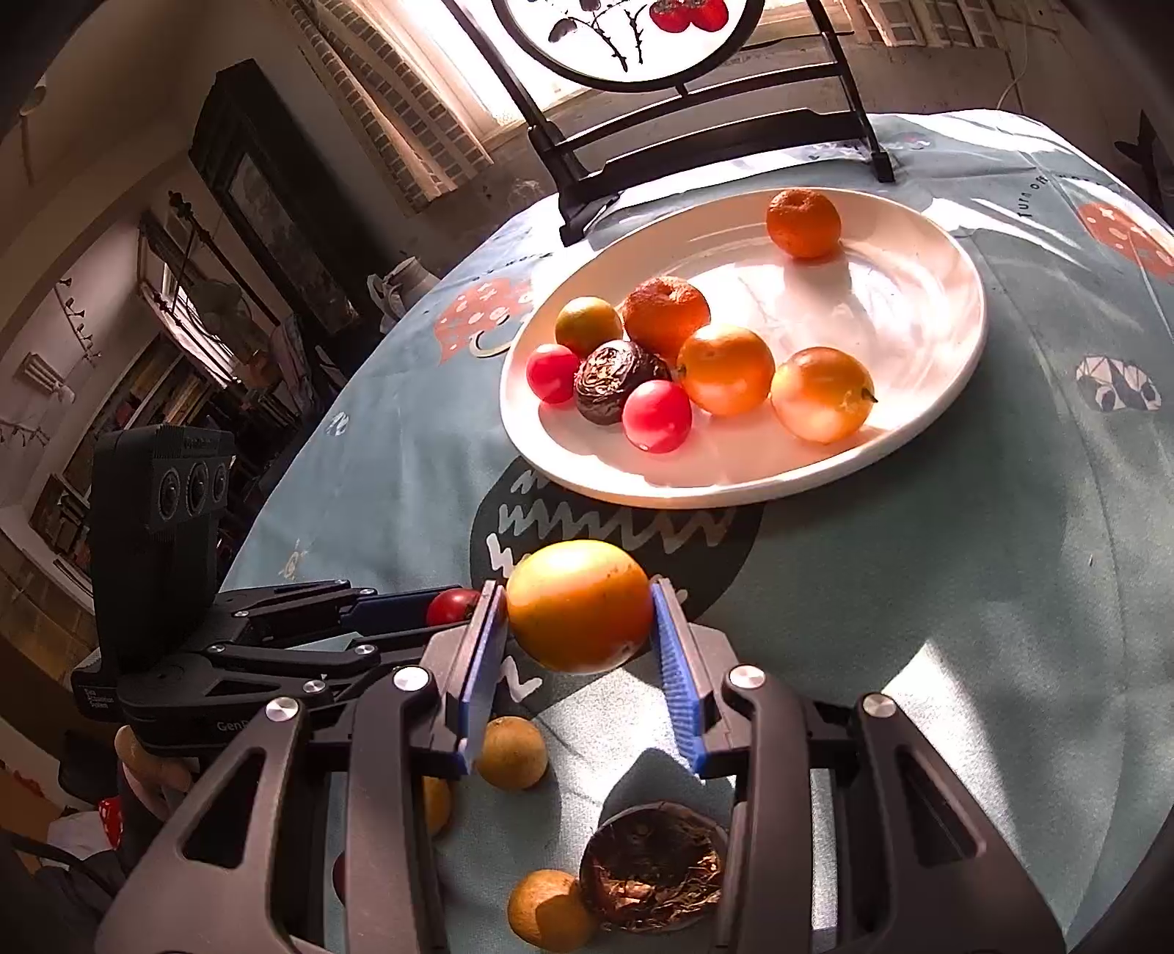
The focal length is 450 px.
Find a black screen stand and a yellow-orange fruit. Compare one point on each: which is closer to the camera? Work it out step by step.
Black screen stand: pixel (704, 139), depth ≈ 36.3 cm
Yellow-orange fruit: pixel (579, 605), depth ≈ 10.0 cm
Depths: 10.0 < 36.3
Closer: yellow-orange fruit
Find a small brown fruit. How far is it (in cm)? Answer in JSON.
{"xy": [513, 752], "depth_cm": 12.4}
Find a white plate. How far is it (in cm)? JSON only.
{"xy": [916, 293], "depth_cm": 16.4}
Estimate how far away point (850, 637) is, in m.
0.112
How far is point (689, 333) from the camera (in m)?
0.203
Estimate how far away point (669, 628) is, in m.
0.098
